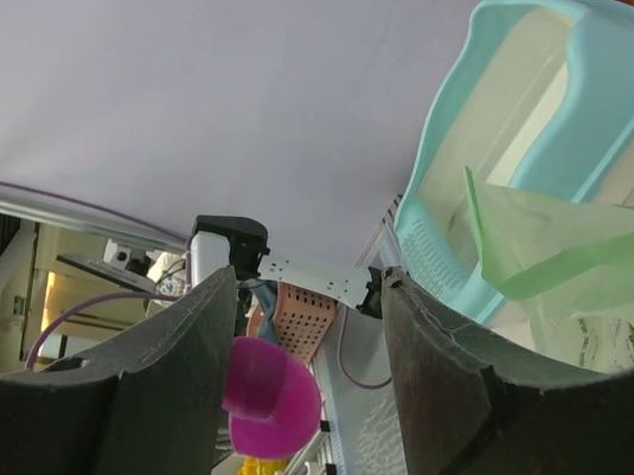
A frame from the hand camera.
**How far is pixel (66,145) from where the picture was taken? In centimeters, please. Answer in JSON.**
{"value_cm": 93.6}

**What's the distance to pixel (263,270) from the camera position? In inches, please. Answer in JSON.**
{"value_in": 30.4}

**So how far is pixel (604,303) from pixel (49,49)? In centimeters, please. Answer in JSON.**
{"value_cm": 93.4}

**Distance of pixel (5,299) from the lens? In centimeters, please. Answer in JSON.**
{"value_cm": 516.4}

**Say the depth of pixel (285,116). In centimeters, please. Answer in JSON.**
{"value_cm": 95.7}

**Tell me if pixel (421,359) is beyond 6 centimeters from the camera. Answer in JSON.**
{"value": true}

